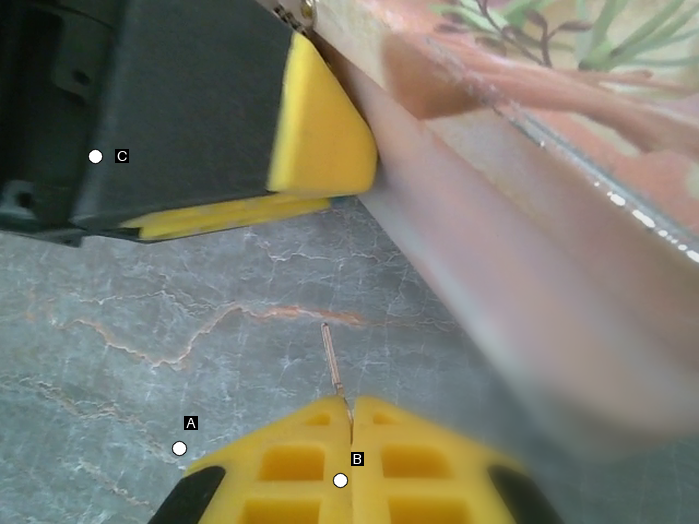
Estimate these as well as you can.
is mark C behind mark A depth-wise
No

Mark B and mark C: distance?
0.070 meters

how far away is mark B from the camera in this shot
0.061 meters

